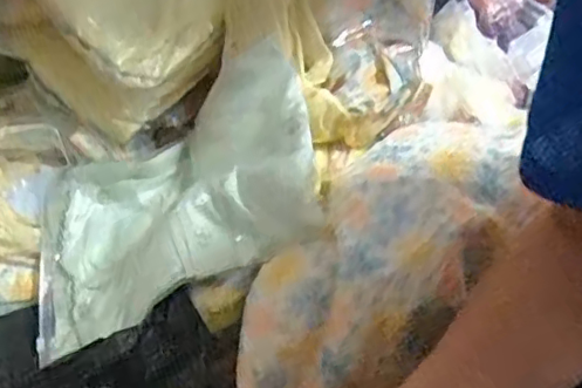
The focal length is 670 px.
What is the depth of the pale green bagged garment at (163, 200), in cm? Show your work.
Endpoints: (274, 43), (40, 363)
True size ≈ 35.2 cm
Apparent size = sqrt((274 - 40)^2 + (363 - 43)^2) = 396 px
Distance = focal length * true size / apparent size = 670 * 35.2 / 396 = 59.6 cm
